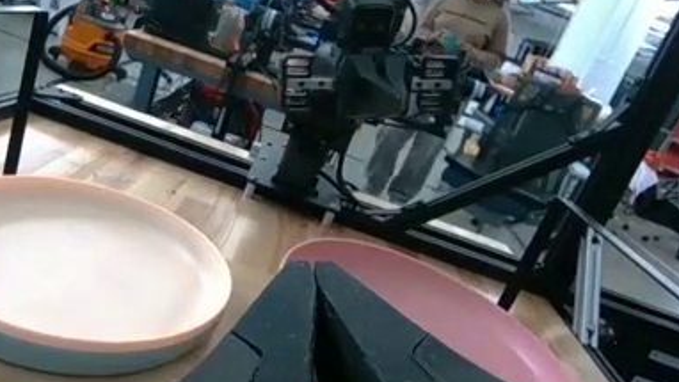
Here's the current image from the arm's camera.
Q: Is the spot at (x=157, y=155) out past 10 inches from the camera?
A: Yes.
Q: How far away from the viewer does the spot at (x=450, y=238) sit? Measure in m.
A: Approx. 0.800 metres.
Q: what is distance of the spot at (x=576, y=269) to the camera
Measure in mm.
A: Approx. 763 millimetres.
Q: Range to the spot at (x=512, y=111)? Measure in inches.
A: Approx. 128.5 inches.
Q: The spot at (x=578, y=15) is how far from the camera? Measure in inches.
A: Approx. 171.5 inches.
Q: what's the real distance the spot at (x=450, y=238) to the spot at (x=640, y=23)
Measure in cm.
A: Approx. 405.6 centimetres.
